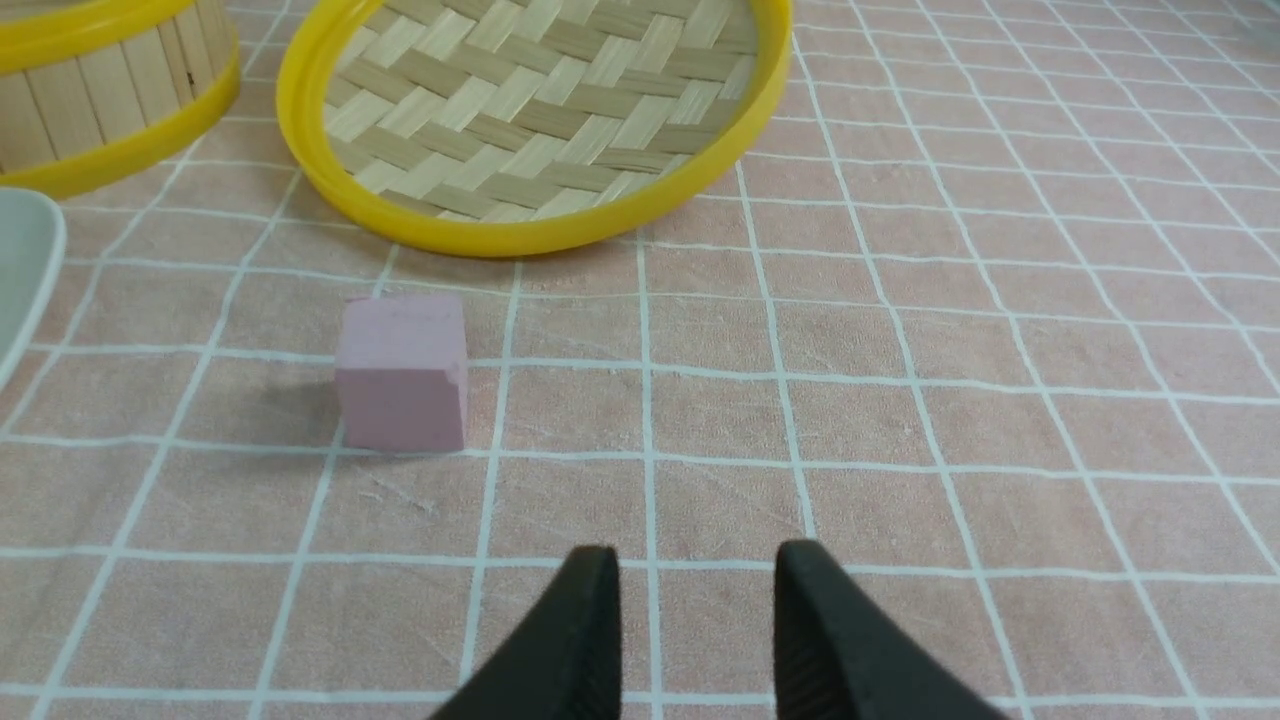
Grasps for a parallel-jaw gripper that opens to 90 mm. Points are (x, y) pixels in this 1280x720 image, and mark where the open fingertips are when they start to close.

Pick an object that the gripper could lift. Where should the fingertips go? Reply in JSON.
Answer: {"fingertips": [[314, 396], [501, 391]]}

